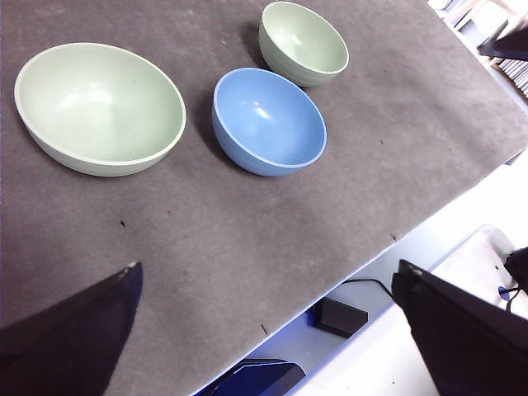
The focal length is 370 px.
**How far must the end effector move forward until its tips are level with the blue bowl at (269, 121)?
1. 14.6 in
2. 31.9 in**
1

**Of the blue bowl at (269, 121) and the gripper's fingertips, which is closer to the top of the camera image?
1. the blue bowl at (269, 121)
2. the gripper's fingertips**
1

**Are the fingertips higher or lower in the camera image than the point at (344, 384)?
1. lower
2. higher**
2

